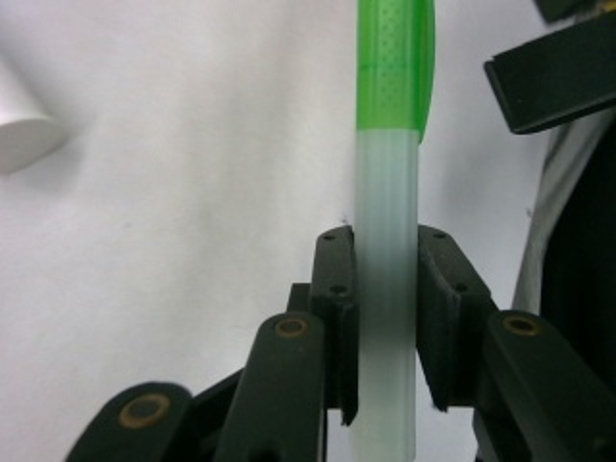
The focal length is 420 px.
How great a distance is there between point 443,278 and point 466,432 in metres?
0.11

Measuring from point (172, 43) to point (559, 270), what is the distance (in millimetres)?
283

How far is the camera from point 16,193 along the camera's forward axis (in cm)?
13.4

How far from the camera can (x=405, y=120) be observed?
0.08 m

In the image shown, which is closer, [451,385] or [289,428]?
[289,428]

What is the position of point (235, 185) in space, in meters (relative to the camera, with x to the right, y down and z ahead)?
(-0.024, -0.015, 0.145)

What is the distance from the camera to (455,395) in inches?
2.87

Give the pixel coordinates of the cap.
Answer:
(395, 64)

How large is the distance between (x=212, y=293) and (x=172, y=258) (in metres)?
0.02

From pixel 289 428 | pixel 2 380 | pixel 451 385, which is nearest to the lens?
pixel 289 428

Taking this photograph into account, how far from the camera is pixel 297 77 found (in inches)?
5.96

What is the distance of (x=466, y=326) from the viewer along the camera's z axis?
0.230 ft

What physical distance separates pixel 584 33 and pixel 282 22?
98mm

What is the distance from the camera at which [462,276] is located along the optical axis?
0.250 feet

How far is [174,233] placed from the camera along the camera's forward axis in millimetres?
141

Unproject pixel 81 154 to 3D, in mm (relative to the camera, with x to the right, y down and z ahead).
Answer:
(-71, -24, 138)

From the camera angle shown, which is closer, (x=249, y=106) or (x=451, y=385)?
(x=451, y=385)

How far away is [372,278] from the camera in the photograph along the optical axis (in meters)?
0.09
